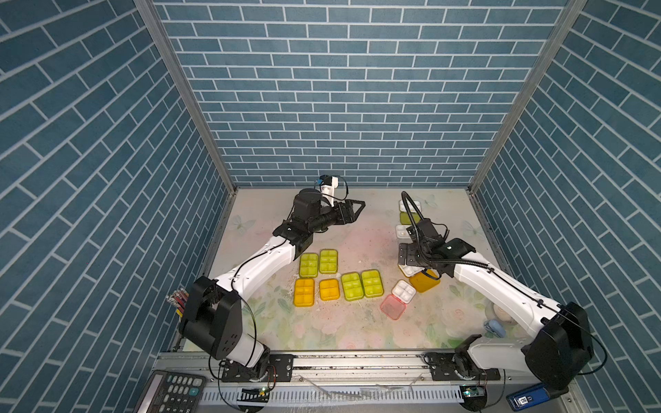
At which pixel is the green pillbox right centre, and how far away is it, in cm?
(371, 279), 92.0 cm
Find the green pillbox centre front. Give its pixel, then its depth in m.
(353, 288), 0.898 m
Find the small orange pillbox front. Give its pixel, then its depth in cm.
(329, 289), 90.0 cm
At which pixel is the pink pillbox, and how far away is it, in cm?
(404, 292), 89.7 cm
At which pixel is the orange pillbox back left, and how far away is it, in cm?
(304, 288), 90.2 cm
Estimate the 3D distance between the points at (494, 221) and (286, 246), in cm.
96.8
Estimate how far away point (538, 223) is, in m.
0.859
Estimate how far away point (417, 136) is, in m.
1.054
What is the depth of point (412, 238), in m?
0.670
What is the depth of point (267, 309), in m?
0.865
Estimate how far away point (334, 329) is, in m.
0.828
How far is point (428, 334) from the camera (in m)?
0.821
